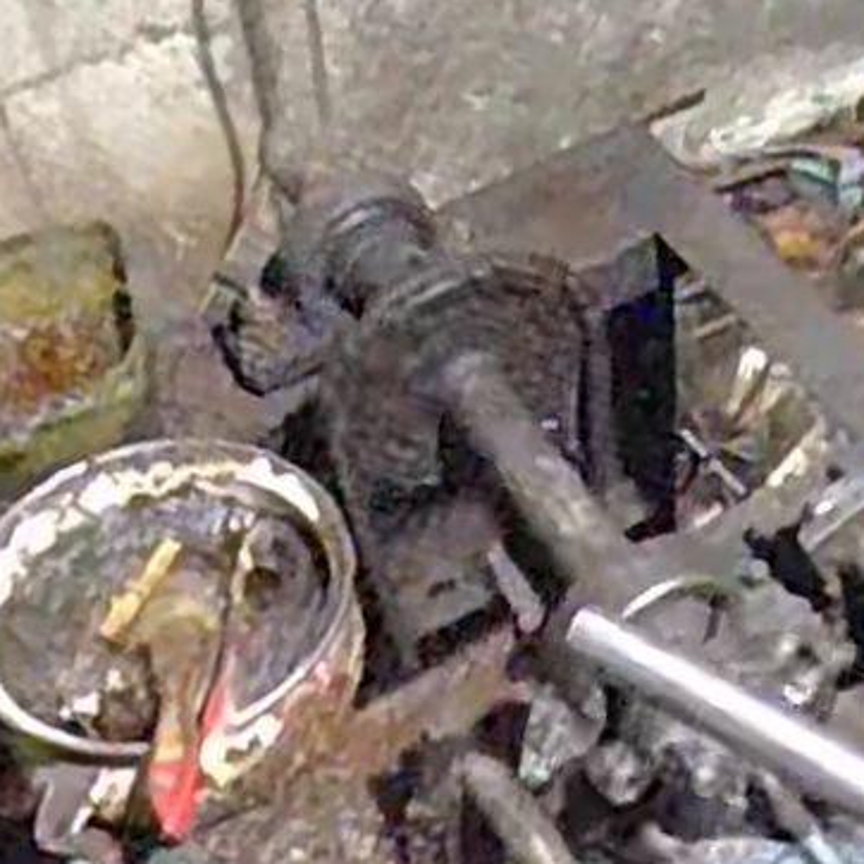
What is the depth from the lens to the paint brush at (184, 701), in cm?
70.5
